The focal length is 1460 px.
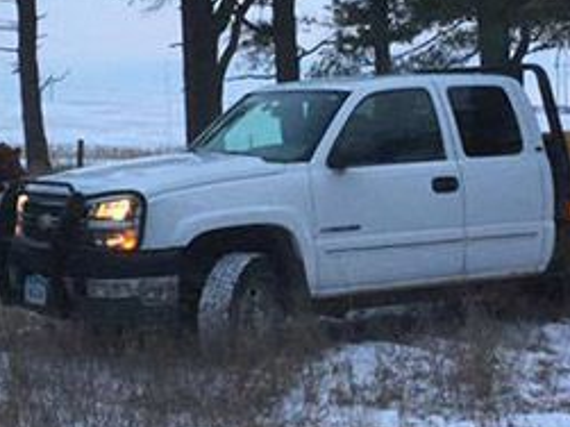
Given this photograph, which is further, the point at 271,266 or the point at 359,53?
the point at 359,53

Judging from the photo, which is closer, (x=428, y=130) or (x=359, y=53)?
(x=428, y=130)

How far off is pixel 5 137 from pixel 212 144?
46.4 metres

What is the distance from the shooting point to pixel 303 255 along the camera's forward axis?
10.1 m

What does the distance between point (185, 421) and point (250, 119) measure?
3.77 metres

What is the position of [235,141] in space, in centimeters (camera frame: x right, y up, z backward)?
(-38, 54, -1096)

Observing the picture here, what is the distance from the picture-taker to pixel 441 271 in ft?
35.5

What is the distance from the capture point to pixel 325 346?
10.2 m

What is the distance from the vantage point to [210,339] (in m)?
9.55

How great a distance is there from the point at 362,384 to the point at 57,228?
7.52 ft

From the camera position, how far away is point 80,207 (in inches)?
380

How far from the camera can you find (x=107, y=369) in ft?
30.9

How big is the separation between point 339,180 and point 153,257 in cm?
154

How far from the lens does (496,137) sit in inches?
441

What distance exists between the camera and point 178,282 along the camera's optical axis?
9.57m

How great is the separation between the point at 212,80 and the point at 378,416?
2116cm

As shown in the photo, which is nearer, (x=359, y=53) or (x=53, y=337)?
(x=53, y=337)

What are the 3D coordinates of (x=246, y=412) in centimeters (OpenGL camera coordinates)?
(-21, -109, -804)

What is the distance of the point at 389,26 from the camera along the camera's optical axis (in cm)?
2816

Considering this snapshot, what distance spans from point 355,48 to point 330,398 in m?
21.4

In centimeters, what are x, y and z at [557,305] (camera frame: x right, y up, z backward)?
(222, -75, -1217)
